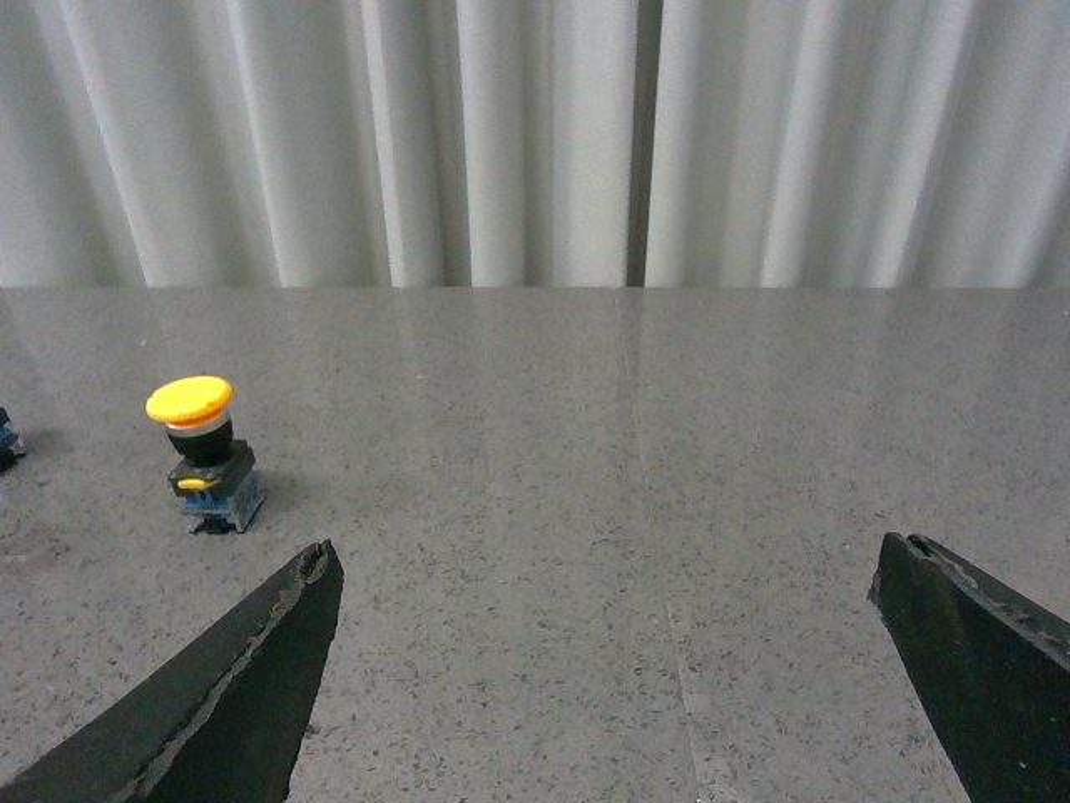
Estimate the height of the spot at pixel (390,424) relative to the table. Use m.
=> 0.000
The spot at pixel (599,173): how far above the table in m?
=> 0.106
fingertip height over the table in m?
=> 0.162
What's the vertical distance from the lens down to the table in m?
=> 0.232
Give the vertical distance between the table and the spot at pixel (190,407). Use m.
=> 0.076
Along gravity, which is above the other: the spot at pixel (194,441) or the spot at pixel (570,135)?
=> spot at pixel (570,135)
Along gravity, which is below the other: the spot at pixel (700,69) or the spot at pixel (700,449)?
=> spot at pixel (700,449)
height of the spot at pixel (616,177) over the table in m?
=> 0.103
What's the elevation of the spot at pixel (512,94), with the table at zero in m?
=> 0.176
